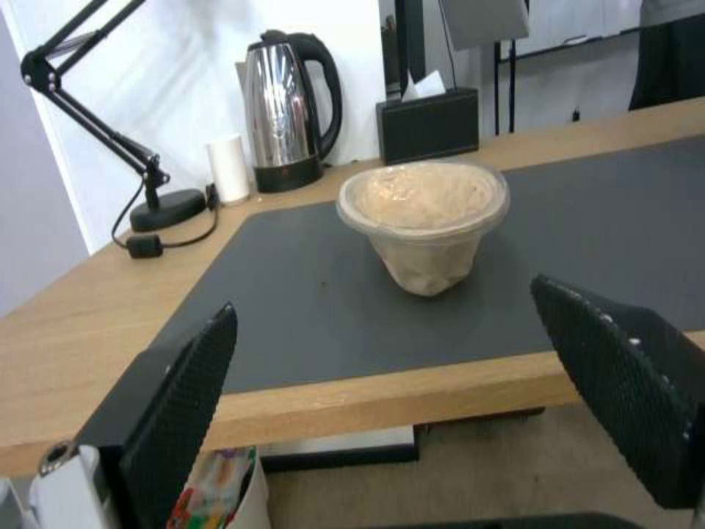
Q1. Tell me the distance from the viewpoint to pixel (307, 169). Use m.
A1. That's 0.763 m.

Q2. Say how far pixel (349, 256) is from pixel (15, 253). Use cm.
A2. ~85.0 cm

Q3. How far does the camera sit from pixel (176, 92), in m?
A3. The depth is 0.845 m.

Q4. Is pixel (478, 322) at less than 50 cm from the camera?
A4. yes

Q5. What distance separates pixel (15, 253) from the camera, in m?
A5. Maybe 0.801 m.

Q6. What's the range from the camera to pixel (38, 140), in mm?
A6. Its depth is about 856 mm.

